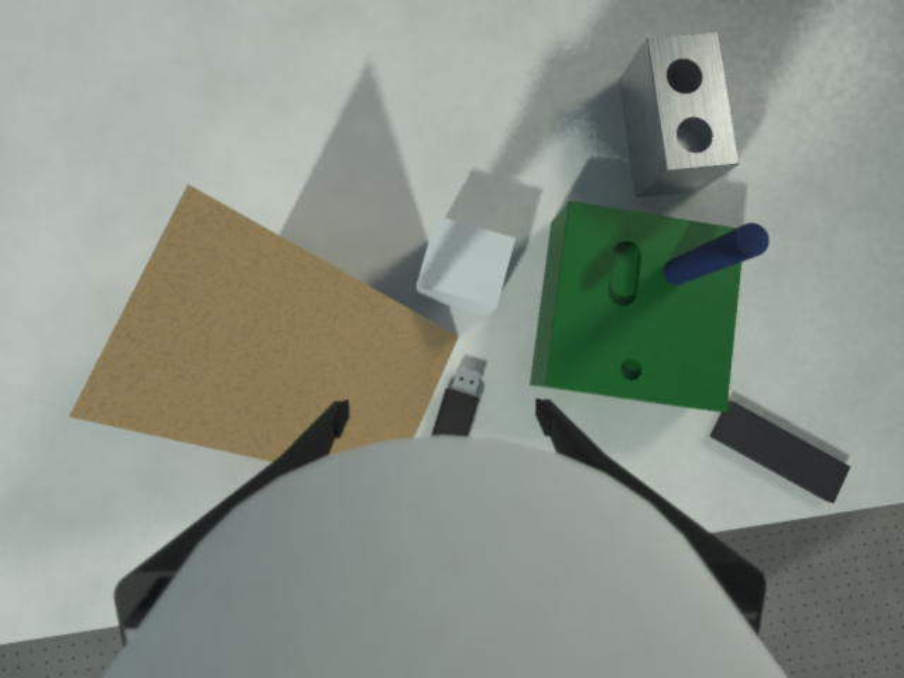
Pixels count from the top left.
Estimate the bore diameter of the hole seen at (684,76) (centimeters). About 1.7 centimetres
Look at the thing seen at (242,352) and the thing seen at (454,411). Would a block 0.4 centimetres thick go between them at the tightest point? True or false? True
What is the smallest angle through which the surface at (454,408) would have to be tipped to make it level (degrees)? About 1°
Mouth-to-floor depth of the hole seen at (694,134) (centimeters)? About 0.9 centimetres
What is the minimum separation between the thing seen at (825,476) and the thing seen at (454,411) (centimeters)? About 12.1 centimetres
